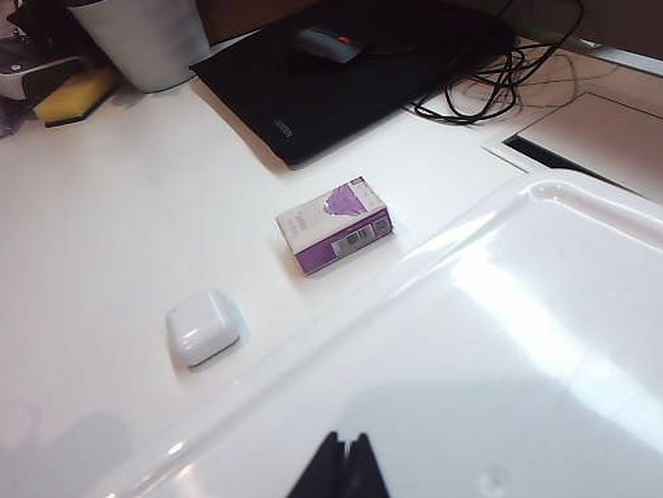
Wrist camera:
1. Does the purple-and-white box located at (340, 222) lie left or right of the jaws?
left
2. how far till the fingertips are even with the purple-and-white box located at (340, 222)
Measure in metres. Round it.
0.30 metres
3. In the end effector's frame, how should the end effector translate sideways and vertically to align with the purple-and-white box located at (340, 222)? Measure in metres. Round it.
0.04 metres to the left and 0.14 metres down
